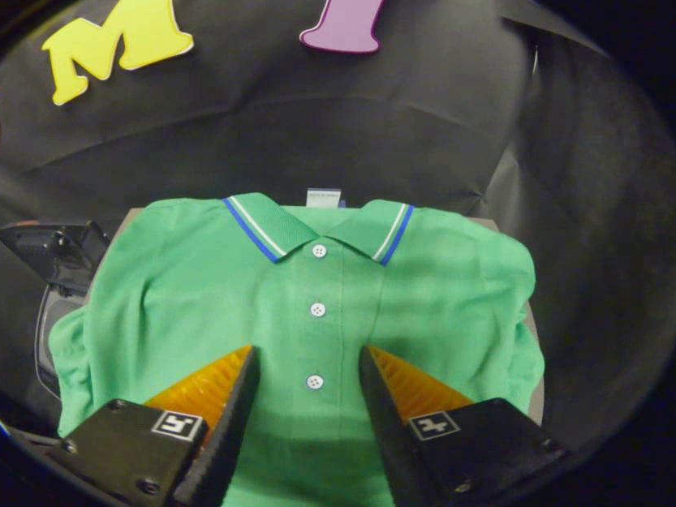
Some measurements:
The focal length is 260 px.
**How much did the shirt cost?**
Can't tell from the photo.

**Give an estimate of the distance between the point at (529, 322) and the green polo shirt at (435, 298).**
2.9 inches

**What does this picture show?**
A green polo shirt lies in front of a gripper's two jaws, with dark sheeting and parts of a yellow and a purple letter shape behind it.

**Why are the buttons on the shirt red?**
They aren't red; they're white.

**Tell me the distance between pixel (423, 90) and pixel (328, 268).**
17.5 inches

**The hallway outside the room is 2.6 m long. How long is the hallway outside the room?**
The hallway is 2.6 m long.

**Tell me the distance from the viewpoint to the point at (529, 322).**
5.1 inches

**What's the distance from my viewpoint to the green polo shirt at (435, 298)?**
5.7 inches

